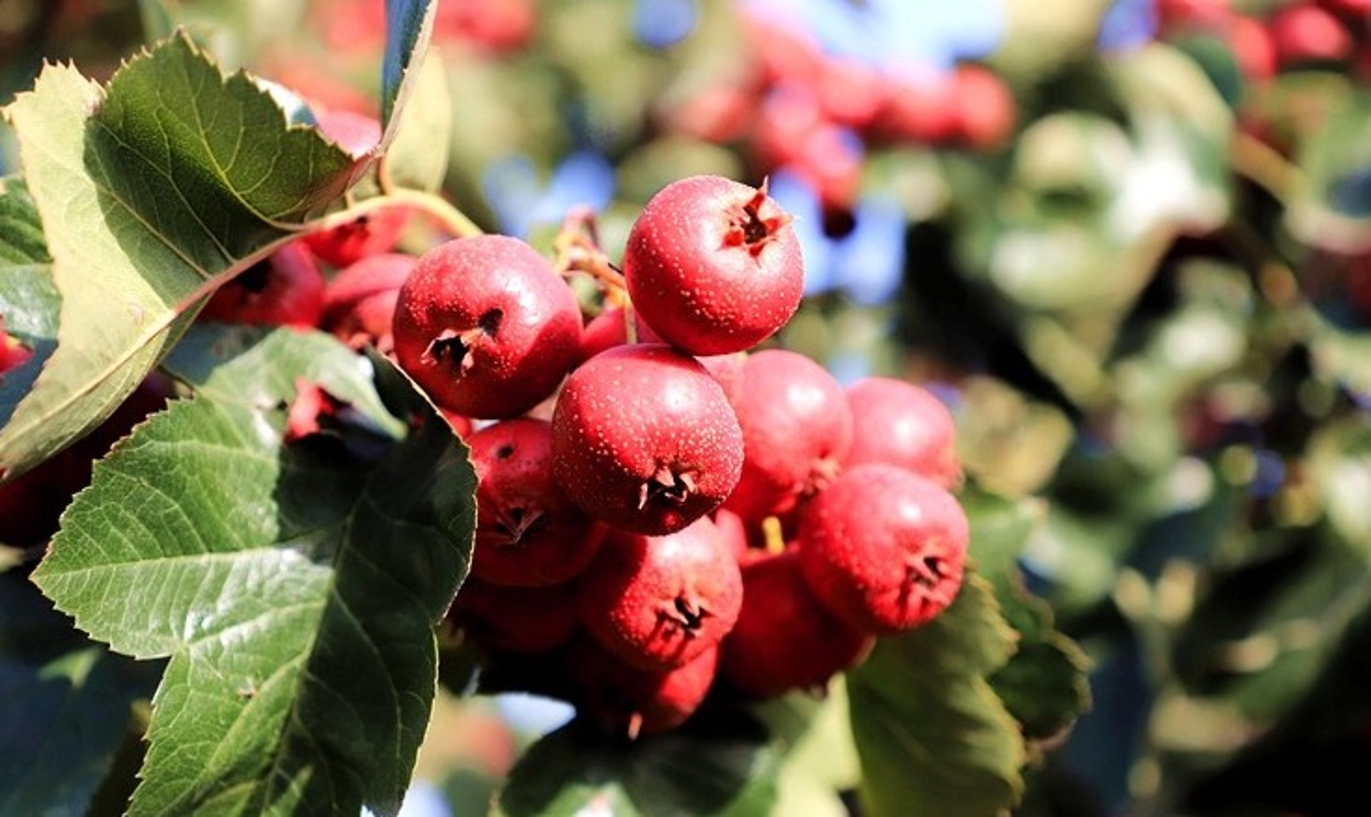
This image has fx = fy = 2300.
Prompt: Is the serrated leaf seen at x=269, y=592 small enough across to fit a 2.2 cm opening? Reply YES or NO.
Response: NO

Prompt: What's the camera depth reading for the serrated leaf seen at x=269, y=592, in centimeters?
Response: Approximately 23.1 cm.

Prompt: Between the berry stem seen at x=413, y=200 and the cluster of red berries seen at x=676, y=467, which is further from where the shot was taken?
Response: The berry stem is the farther one.

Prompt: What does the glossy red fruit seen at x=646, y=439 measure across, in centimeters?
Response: Roughly 1.9 cm.

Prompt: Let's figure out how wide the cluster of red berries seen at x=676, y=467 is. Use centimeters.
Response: Something like 6.0 cm.

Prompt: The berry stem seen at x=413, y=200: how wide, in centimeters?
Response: About 0.2 cm across.

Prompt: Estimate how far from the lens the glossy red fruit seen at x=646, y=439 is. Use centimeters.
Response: It's roughly 21.8 cm from the lens.

